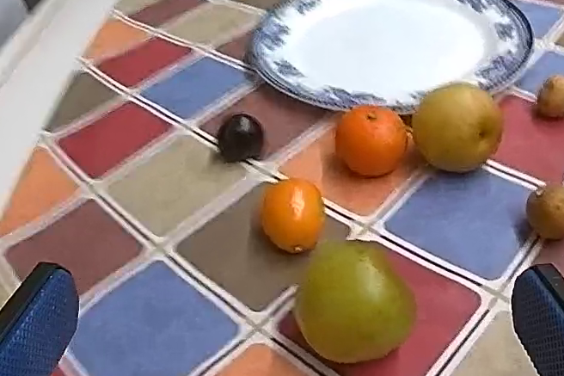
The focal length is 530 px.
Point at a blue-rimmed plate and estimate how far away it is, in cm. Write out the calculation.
Pixel: (384, 40)
Endpoints: (254, 35), (530, 48)
Apparent size = √((530 - 254)² + (48 - 35)²) = 276 px
Real size ≈ 21.3 cm
Depth = focal length × real size / apparent size = 530 × 21.3 / 276 = 40.9 cm
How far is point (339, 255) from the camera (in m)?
0.195
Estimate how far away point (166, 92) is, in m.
0.389
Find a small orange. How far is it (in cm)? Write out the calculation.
Pixel: (370, 136)
Endpoints: (334, 141), (407, 141)
Apparent size = 407 - 334 = 73 px
Real size ≈ 3.9 cm
Depth = focal length × real size / apparent size = 530 × 3.9 / 73 = 28.3 cm
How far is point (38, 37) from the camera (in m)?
0.518
